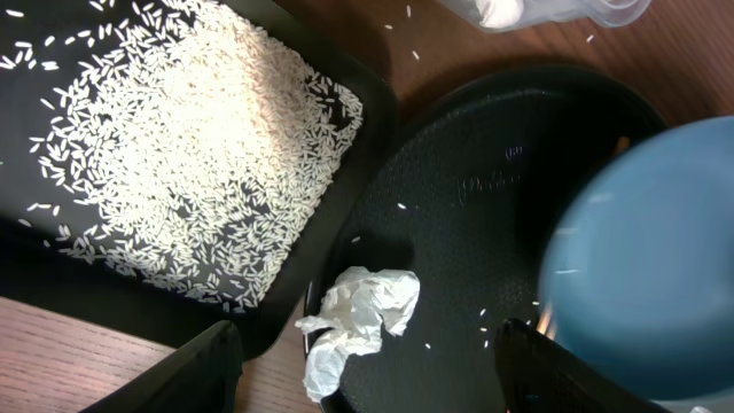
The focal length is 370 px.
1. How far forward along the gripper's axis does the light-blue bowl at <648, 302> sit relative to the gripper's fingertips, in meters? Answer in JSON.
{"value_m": 0.155}
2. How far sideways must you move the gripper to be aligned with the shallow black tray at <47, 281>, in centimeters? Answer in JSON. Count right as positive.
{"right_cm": -17.2}
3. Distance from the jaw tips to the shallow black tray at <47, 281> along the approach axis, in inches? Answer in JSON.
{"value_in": 3.5}
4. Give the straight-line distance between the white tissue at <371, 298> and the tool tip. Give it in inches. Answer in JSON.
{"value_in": 5.9}
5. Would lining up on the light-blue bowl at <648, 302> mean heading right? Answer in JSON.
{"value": true}
